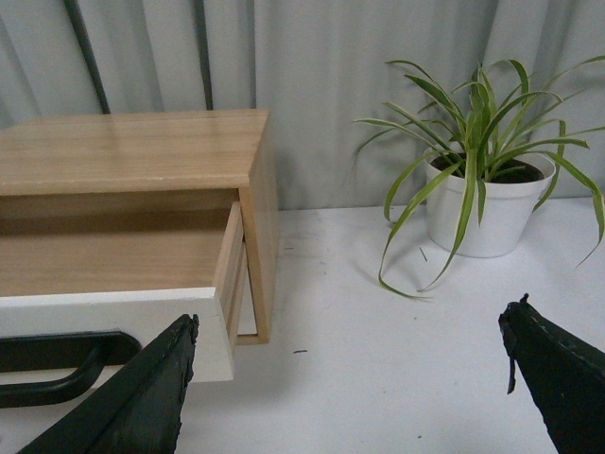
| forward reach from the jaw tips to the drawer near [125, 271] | 223 millimeters |
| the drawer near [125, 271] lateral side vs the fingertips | left |
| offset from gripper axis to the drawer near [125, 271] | left 183 millimeters; down 149 millimeters |
